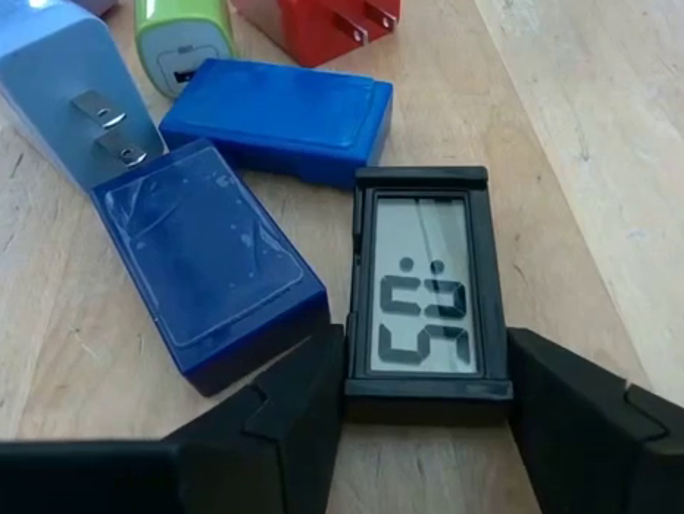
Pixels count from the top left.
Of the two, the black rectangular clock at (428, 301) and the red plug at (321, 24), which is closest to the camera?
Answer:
the black rectangular clock
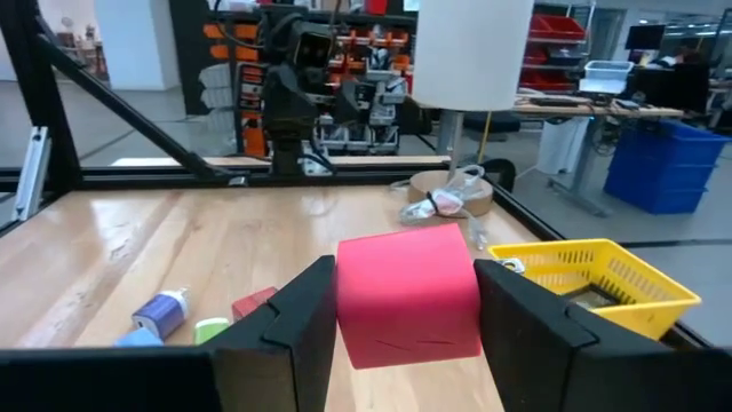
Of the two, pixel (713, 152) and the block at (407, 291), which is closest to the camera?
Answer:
the block at (407, 291)
